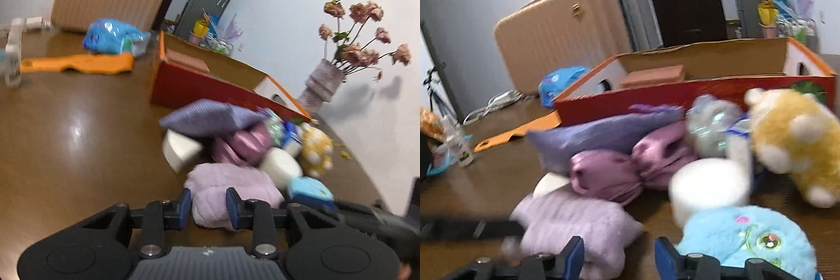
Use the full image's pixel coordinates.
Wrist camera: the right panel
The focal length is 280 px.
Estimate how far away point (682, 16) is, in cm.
392.0
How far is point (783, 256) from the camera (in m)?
0.120
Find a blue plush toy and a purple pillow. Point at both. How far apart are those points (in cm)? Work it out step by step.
Blue plush toy: pixel (750, 244), depth ~ 13.3 cm
Purple pillow: pixel (600, 132), depth ~ 23.1 cm
Difference across the image ~ 11.2 cm
Depth difference = 23.1 - 13.3 = 9.8 cm
Distance = sqrt(difference across the image**2 + depth difference**2) = sqrt(11.2**2 + 9.8**2) = 14.9 cm
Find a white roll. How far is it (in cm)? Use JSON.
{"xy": [709, 184], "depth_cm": 18.7}
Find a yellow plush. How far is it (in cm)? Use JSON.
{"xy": [806, 143], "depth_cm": 14.7}
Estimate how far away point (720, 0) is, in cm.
354.1
